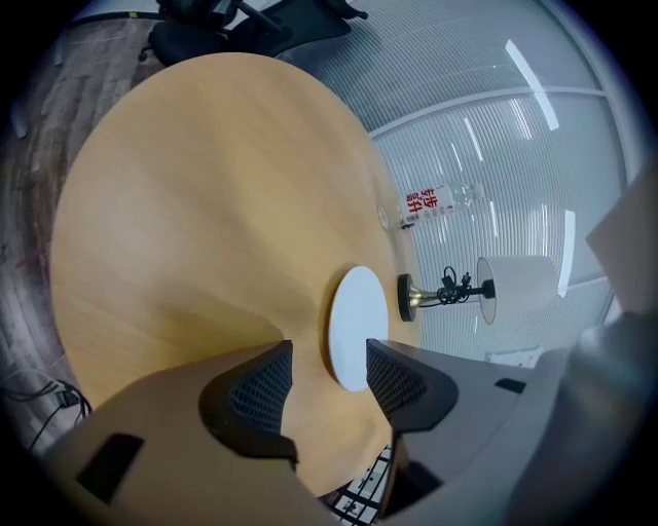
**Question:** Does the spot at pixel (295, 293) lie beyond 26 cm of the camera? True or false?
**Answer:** false

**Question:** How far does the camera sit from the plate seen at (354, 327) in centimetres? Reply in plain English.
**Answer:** Relative to the camera, the plate seen at (354, 327) sits at a depth of 17.7 cm.

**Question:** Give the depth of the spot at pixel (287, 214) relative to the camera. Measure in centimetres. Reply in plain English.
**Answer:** The spot at pixel (287, 214) appears at a camera distance of 12.9 cm.

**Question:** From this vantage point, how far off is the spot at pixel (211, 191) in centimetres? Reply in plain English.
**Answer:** Measured from the camera, the spot at pixel (211, 191) is 7.9 cm away.

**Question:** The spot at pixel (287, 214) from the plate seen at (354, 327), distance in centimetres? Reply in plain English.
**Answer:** The distance from the spot at pixel (287, 214) to the plate seen at (354, 327) is 14.4 cm.

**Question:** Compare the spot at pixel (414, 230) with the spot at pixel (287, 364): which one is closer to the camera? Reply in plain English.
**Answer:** The nearer to the camera, of the spot at pixel (414, 230) and the spot at pixel (287, 364), is the spot at pixel (287, 364).

